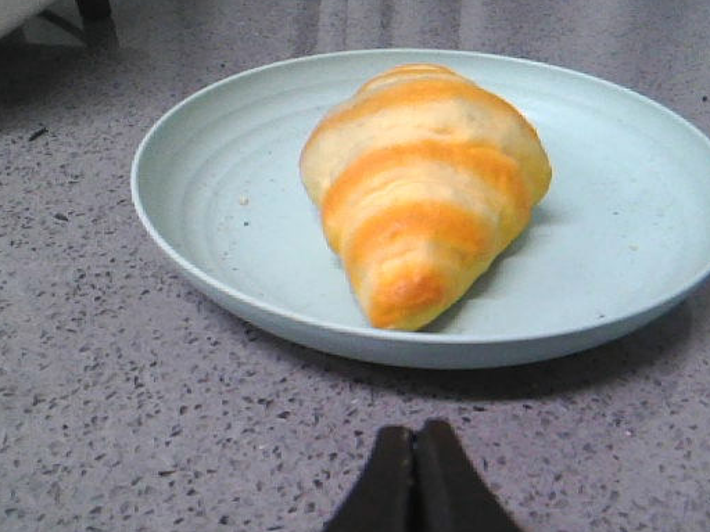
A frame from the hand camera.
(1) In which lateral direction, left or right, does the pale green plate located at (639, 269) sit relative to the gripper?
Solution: right
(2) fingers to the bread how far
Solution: approximately 10.0 cm
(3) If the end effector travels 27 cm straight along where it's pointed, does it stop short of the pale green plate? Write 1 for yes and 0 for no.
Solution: 0
